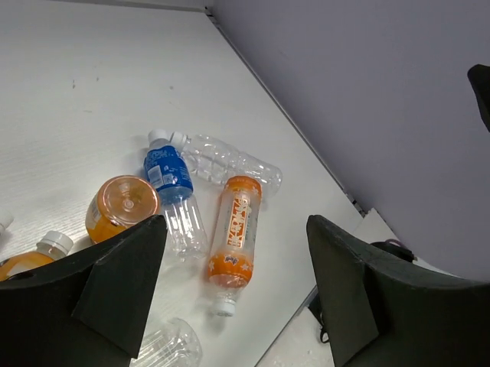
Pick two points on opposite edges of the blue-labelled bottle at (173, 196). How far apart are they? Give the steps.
Physical size ≈ 20.4 cm
Edge pixels: (156, 129), (189, 258)
Size in the image = √((189 − 156)² + (258 − 129)²) = 133 px
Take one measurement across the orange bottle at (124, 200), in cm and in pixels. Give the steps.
Physical size ≈ 7.8 cm
Edge pixels: (85, 221), (152, 186)
Size in the image = √((152 − 85)² + (221 − 186)²) = 76 px
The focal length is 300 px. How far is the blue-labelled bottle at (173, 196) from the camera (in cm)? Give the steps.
Depth = focal length × physical size / size in the image = 300 × 20.4 / 133 = 46.0 cm
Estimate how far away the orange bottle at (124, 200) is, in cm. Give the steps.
Depth = focal length × physical size / size in the image = 300 × 7.8 / 76 = 30.8 cm
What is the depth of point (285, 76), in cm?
80.7
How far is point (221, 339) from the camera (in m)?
0.41
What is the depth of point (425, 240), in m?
0.74
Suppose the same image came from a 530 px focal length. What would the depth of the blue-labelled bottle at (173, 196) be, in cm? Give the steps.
Depth = focal length × physical size / size in the image = 530 × 20.4 / 133 = 81.3 cm
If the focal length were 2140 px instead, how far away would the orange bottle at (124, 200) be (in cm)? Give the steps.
Depth = focal length × physical size / size in the image = 2140 × 7.8 / 76 = 219.6 cm
